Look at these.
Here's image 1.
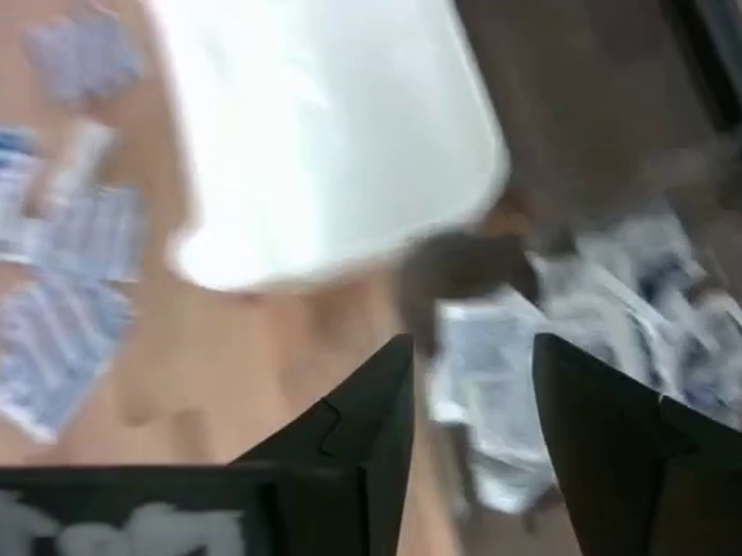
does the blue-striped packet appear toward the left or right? Left.
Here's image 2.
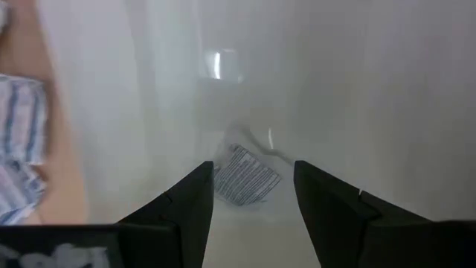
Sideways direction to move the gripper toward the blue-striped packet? Left.
